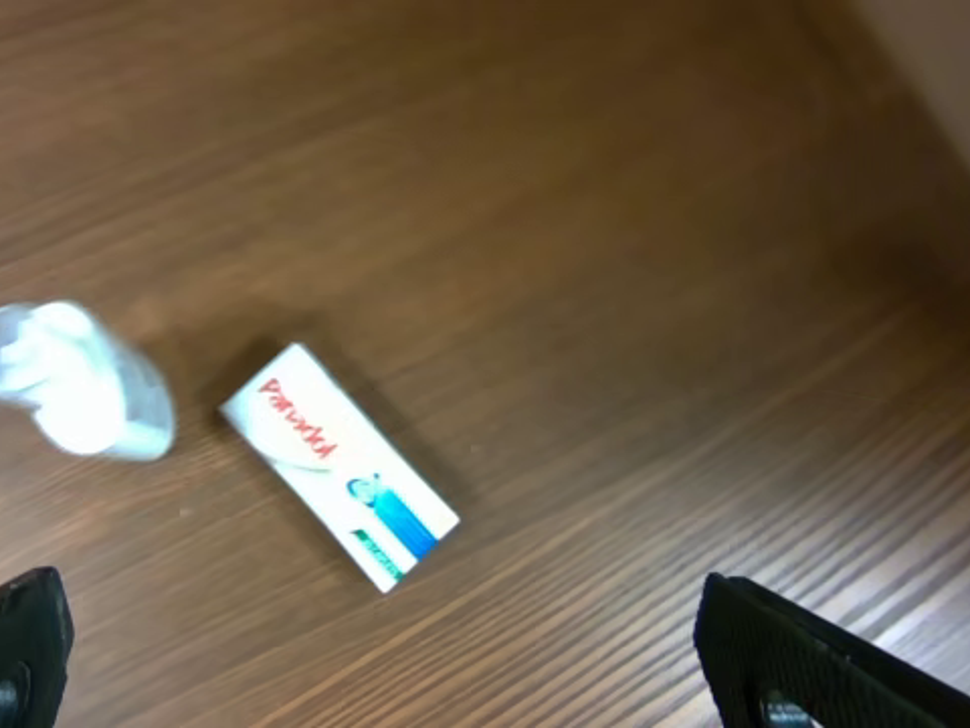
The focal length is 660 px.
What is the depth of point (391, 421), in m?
0.352
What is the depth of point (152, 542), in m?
0.328
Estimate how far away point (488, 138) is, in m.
0.393
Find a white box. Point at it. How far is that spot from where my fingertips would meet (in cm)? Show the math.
Where the fingertips would meet: at (398, 602), depth: about 9.5 cm
White box: at (322, 445), depth: about 31.7 cm
Ahead = object depth - fingertip depth = 31.7 - 9.5 = 22.2 cm
Right of the fingertips: about -3.7 cm
Down from the fingertips: about 0.6 cm
Total distance = sqrt(ahead^2 + right^2 + down^2) = sqrt(22.2^2 + (-3.7)^2 + 0.6^2) = 22.5 cm
